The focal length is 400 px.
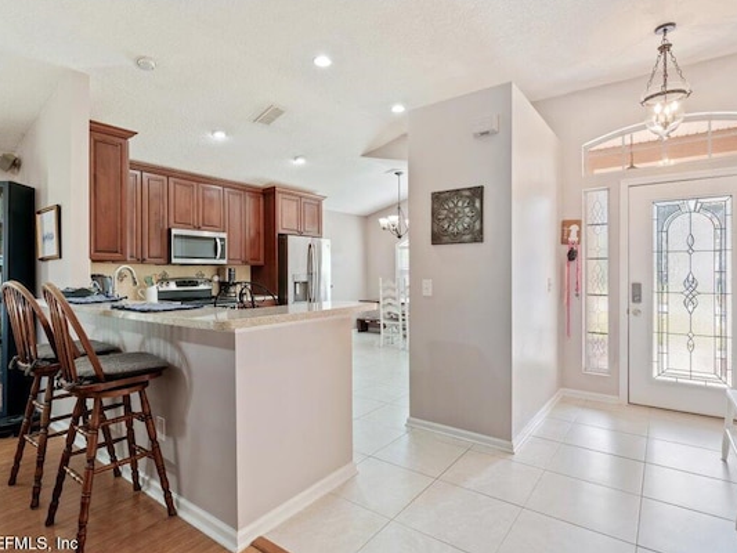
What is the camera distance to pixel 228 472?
181 centimetres

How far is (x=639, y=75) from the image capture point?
11.5 ft

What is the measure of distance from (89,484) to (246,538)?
72 centimetres

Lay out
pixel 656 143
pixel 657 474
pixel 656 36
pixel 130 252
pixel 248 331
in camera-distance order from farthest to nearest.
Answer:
pixel 130 252, pixel 656 143, pixel 656 36, pixel 657 474, pixel 248 331

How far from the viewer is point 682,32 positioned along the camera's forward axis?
2916mm

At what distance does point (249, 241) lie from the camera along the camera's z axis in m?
5.82

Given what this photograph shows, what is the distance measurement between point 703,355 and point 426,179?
2.75 m

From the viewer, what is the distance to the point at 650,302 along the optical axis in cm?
356

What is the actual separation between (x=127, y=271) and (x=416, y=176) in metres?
3.29

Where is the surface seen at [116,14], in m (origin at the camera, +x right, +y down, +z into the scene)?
(-1.63, -1.69, 2.60)

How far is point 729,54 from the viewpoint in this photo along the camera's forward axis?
10.5ft

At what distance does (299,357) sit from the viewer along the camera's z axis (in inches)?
81.6

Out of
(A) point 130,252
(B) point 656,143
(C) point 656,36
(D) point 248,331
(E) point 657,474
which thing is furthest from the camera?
(A) point 130,252

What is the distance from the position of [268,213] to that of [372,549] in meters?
4.92

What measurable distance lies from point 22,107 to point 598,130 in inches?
201

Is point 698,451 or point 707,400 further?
point 707,400

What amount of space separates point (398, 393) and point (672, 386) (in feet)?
7.87

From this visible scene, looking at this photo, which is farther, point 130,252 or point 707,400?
point 130,252

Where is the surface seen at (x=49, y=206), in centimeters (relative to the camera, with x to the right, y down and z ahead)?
(-261, -57, 329)

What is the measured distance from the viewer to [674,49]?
3.14 metres

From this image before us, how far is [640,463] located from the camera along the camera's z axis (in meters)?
2.56

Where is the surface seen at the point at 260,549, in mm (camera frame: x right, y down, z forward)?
(-474, 1196, 1778)

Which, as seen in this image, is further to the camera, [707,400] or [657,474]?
[707,400]
